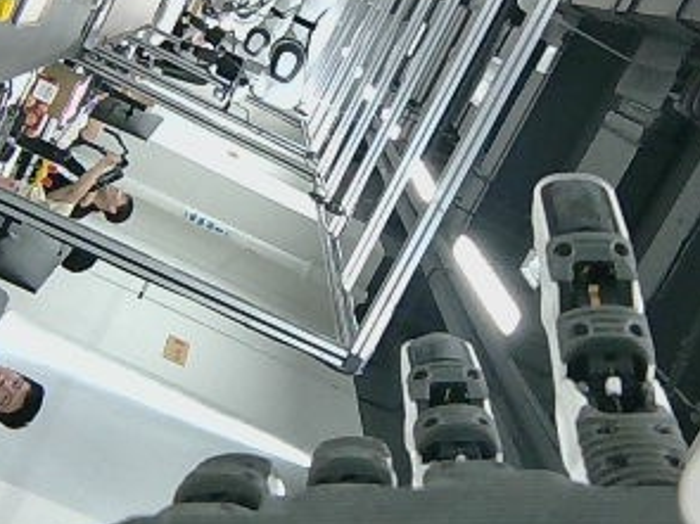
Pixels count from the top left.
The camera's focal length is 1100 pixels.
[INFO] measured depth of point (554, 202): 22.4 cm
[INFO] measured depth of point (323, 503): 10.0 cm
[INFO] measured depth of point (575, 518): 9.5 cm
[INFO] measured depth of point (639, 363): 19.5 cm
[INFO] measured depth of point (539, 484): 10.4 cm
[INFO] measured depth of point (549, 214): 22.4 cm
